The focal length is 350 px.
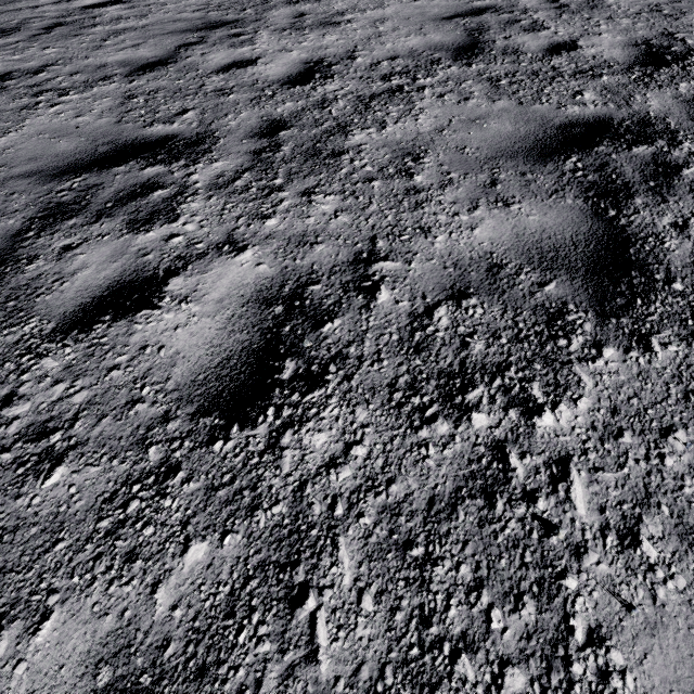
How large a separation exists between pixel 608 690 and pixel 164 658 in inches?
55.0

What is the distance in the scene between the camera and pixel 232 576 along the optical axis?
1.25 m

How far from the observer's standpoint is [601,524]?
1320mm

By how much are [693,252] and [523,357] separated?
1466mm

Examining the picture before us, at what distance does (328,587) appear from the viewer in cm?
123

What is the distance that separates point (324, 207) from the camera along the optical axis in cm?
257

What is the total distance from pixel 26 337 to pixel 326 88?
383 cm

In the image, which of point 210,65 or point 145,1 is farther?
point 145,1

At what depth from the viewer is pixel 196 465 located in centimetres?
149

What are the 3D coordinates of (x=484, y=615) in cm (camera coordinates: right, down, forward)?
(46, 91, 117)

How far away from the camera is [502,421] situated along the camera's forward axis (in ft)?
5.15

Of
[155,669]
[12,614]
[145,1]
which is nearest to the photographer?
[155,669]

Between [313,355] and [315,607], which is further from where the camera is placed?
[313,355]

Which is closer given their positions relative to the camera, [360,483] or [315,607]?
[315,607]

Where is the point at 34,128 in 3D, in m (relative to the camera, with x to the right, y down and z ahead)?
(-3.21, -2.24, 3.56)

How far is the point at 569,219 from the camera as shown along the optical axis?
2395 millimetres

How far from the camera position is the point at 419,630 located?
1153mm

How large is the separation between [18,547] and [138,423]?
1.88ft

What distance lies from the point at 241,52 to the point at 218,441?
5.55 metres

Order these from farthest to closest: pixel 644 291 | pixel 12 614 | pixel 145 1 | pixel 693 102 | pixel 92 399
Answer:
pixel 145 1 → pixel 693 102 → pixel 644 291 → pixel 92 399 → pixel 12 614

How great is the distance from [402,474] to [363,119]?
3393mm

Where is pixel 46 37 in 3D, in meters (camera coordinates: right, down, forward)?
(-4.73, -4.87, 5.45)

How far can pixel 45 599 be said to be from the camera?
1.23 meters
